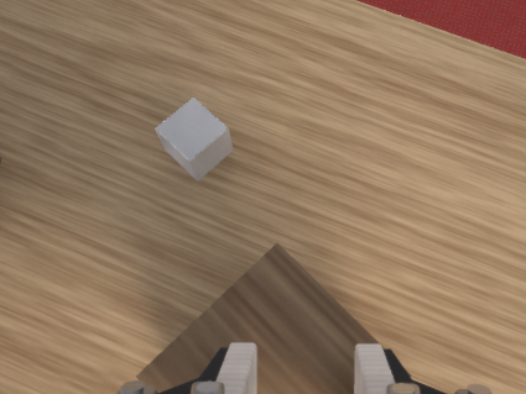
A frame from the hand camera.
Give the two-axis move, ignoring depth, that centers the gripper on the cube near (194, 138). Use inches. Answer in a sentence.
Jog 1.7 inches left and 2.5 inches up.
Check: pixel (192, 221) lies to the left of the end effector? Yes or no?
Yes.
From fingertips to the block near (287, 369), what's the distance in inches? Answer in a sentence.
The gap is 0.4 inches.
How far do you have to raise or lower the gripper, in its own frame, to point straight at pixel (192, 221) in inches? Tell me briefly.
Looks like 1.1 inches up.
Is pixel (441, 64) at a distance of less than 4 inches from the tips of the gripper fingers? Yes or no?
No.
Estimate how much forward motion is left before the fingertips draw level with the cube near (194, 138). Use inches. Tell me briefly.
Estimated 3.0 inches.
